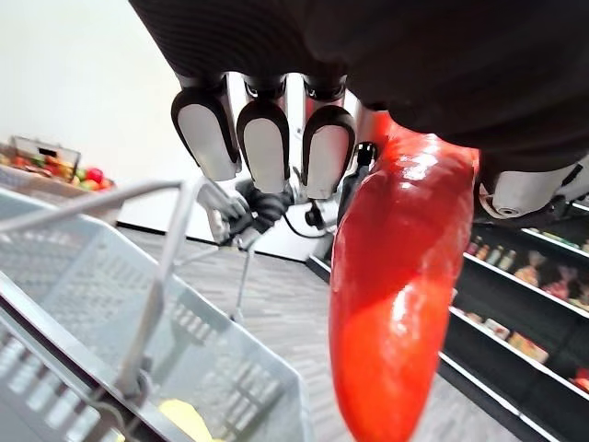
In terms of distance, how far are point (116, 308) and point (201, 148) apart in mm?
366

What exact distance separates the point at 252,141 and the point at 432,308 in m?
0.079

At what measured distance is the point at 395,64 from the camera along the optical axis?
52 millimetres

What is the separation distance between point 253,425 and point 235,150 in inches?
14.17

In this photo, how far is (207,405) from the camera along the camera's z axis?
1.150 feet

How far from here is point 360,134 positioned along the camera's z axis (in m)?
0.131

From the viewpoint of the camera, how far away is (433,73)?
0.051m

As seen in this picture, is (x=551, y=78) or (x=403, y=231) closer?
(x=551, y=78)

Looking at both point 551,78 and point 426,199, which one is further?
point 426,199

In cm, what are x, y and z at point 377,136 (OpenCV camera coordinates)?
(3.5, -4.3, 13.0)

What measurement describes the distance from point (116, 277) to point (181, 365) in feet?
0.479

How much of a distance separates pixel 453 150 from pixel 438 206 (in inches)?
1.00

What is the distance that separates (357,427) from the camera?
7.2cm

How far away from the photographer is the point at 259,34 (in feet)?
0.210

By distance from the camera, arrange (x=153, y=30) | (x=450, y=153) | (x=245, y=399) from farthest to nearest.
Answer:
1. (x=245, y=399)
2. (x=450, y=153)
3. (x=153, y=30)

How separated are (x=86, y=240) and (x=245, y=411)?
1.006ft

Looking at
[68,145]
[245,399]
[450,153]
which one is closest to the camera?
[450,153]

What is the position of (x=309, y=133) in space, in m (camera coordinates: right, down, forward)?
(0.003, -0.034, 0.098)

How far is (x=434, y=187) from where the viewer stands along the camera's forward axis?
8.9 centimetres

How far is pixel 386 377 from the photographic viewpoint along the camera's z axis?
70 millimetres

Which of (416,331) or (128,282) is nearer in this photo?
(416,331)

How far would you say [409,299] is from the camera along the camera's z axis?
79 mm

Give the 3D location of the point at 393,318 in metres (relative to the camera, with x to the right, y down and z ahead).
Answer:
(0.025, 0.024, 0.076)
